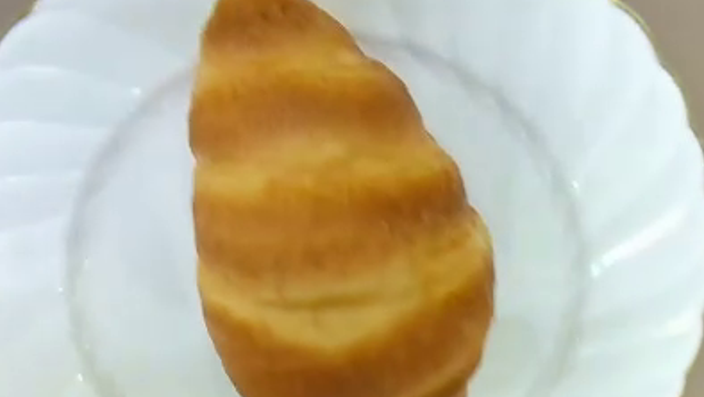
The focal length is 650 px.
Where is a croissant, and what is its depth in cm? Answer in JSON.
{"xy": [343, 245], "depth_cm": 12.9}
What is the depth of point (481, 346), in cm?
15.5
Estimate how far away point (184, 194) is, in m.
0.161
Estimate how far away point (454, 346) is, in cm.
14.5
